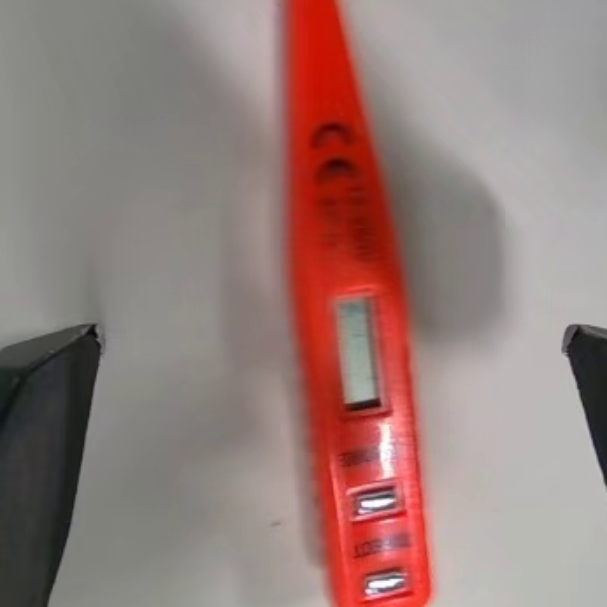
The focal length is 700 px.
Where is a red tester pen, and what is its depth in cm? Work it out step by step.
Position in the image: (348, 364)
Edges: (290, 261), (396, 249)
Size in the image = √((396 - 290)² + (261 - 249)²) = 107 px
Actual size ≈ 1.5 cm
Distance = focal length · actual size / size in the image = 700 · 1.5 / 107 = 9.8 cm
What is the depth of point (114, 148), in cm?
9.6
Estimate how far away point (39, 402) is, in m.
0.08
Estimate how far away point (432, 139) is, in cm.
10.7
